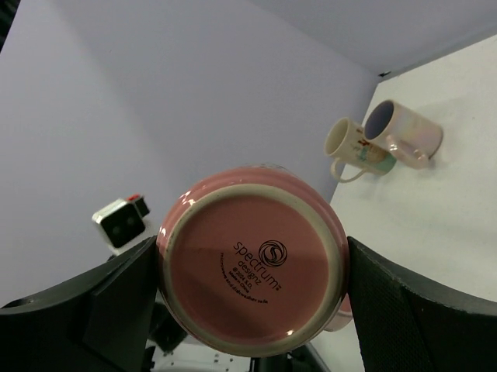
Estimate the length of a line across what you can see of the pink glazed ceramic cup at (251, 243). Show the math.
Physical size ≈ 8.2 cm
Endpoints: (245, 167), (262, 356)
Apparent size = √((262 - 245)² + (356 - 167)²) = 190 px
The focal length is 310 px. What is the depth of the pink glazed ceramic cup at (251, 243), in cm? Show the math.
Depth = focal length · physical size / apparent size = 310 · 8.2 / 190 = 13.4 cm
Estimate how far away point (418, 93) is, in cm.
68.0
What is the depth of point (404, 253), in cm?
54.1
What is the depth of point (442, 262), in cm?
46.6
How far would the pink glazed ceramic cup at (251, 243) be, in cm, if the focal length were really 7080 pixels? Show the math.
Depth = focal length · physical size / apparent size = 7080 · 8.2 / 190 = 305.6 cm
